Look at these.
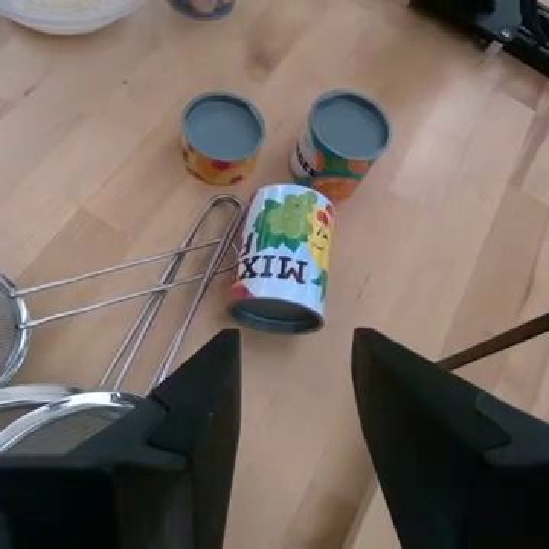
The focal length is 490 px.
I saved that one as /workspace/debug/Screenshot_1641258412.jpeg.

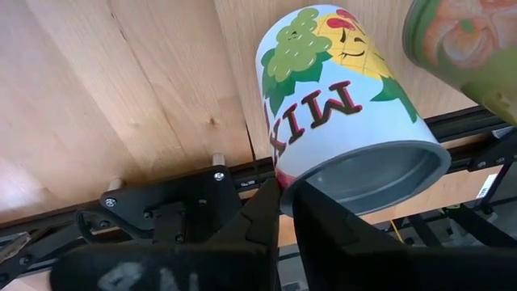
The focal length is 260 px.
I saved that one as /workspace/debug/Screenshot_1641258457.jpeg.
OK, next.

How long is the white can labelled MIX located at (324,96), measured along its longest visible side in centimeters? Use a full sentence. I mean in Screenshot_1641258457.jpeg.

End to end, the white can labelled MIX located at (324,96) spans about 10.7 cm.

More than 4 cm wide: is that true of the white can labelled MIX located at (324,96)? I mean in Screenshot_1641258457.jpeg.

Yes

